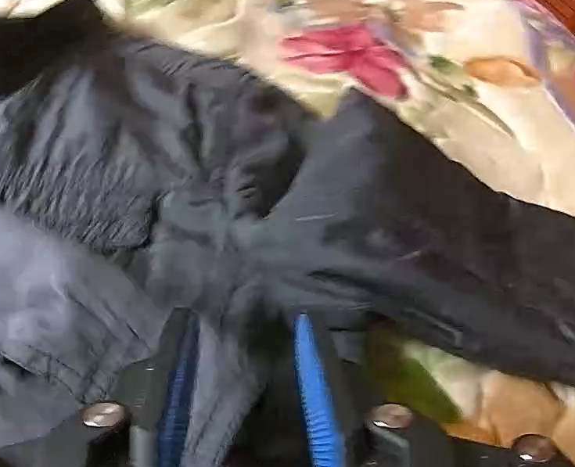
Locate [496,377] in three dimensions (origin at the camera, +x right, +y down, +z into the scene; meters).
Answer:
(0.112, 0.077, 0.239)

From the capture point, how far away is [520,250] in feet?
0.958

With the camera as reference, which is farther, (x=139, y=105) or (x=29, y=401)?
(x=139, y=105)

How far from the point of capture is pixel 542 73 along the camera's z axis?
0.463 m

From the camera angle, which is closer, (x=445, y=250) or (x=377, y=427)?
(x=377, y=427)

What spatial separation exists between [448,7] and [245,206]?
46.0 cm

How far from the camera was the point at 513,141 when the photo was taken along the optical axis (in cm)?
38.9

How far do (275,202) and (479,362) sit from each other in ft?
0.463

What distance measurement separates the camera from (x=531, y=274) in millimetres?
277

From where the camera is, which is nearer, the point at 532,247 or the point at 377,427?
the point at 377,427

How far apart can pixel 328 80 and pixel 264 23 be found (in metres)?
0.122

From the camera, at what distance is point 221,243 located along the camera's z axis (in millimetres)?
245

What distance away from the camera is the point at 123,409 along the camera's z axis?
7.8 cm

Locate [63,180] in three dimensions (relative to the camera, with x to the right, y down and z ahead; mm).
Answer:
(-134, -31, 274)

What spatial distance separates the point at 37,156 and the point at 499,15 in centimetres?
53.9

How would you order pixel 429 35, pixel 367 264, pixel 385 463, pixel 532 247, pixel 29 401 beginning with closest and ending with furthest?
pixel 385 463, pixel 29 401, pixel 367 264, pixel 532 247, pixel 429 35

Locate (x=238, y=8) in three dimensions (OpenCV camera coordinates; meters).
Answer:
(-0.050, -0.242, 0.491)

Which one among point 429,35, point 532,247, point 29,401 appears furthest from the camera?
point 429,35

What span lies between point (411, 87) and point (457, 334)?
26.6 cm

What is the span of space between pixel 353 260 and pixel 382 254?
0.015 m

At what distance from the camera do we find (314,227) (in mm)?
232

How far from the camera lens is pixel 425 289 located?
9.09 inches

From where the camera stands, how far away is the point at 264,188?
276mm
